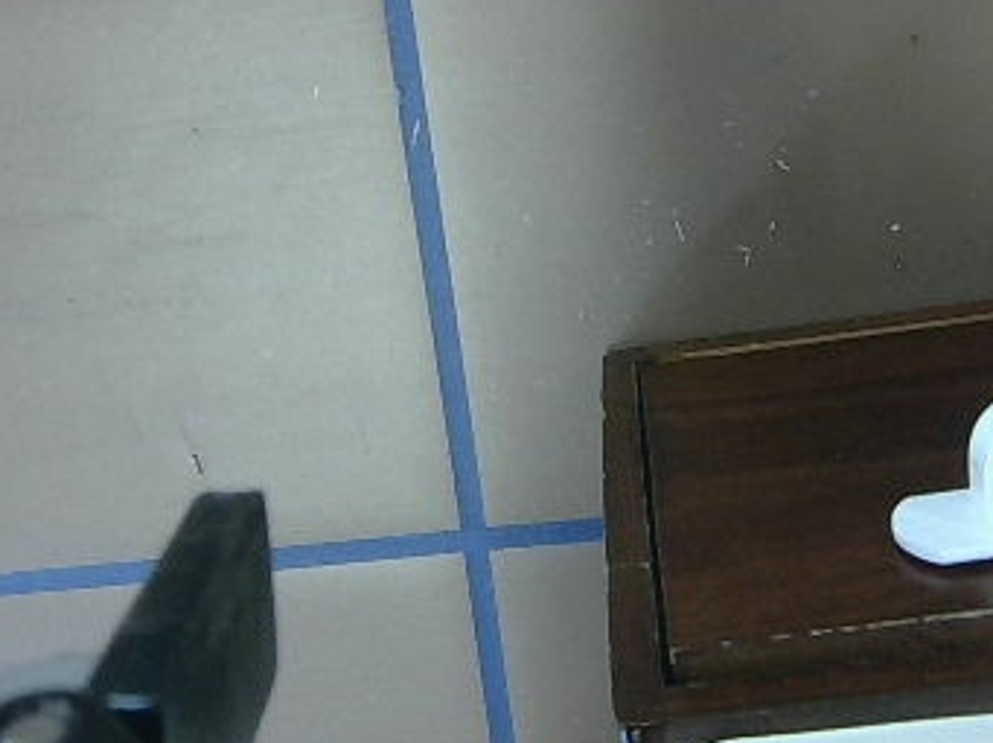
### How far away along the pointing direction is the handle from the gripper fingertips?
About 17.6cm

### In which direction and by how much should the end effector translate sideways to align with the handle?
8.0cm to the right

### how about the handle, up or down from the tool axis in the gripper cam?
Down

